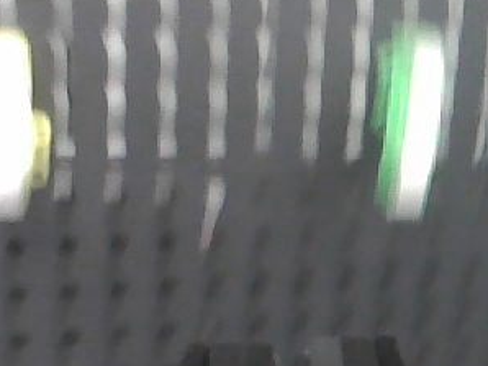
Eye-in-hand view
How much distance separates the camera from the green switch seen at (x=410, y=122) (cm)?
approximately 27.5cm
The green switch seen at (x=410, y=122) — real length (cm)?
approximately 7.5cm
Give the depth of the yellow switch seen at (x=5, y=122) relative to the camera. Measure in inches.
approximately 9.5in
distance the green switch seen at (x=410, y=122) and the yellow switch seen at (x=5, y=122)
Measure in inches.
approximately 5.1in
